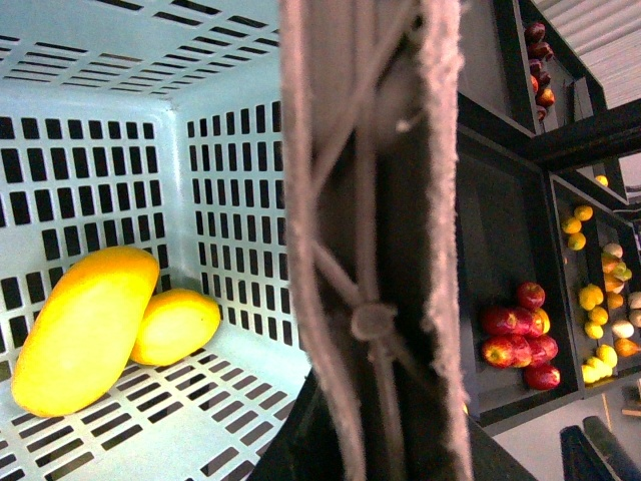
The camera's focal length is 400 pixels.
gripper opening for the mango at <81, 340>	5.7 centimeters.
the mango at <81, 340> depth (from camera)	23.2 centimeters.
the mango at <81, 340> span	11.1 centimeters.
